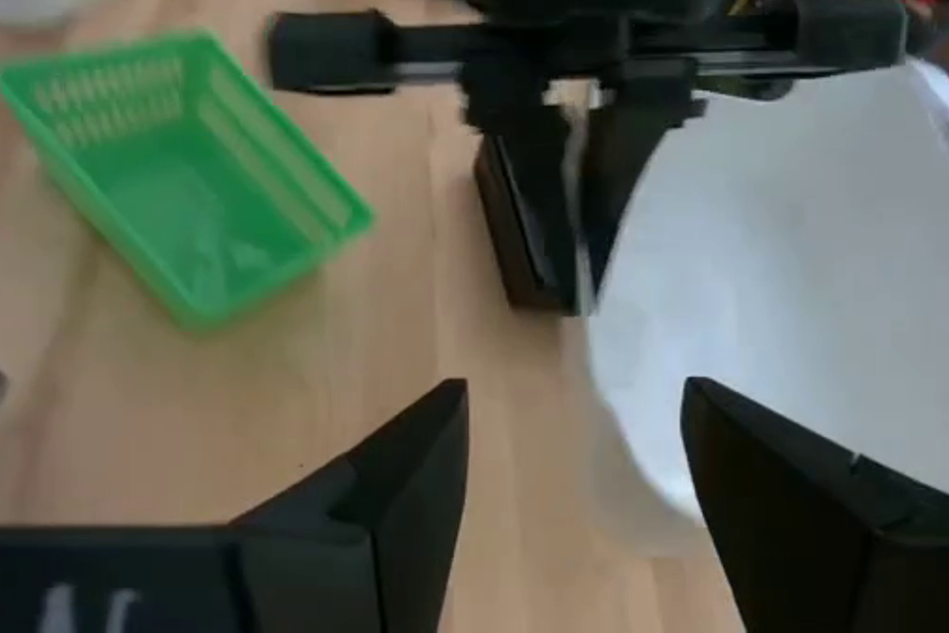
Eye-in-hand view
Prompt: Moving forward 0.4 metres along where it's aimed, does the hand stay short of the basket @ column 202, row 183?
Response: no

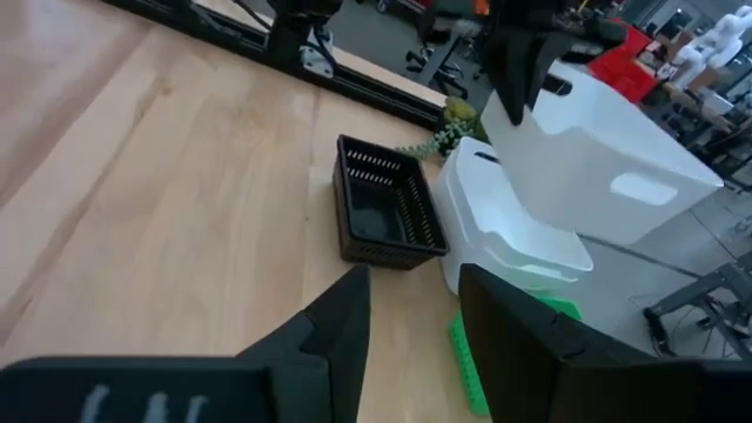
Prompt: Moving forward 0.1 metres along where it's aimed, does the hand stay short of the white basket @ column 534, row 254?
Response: yes

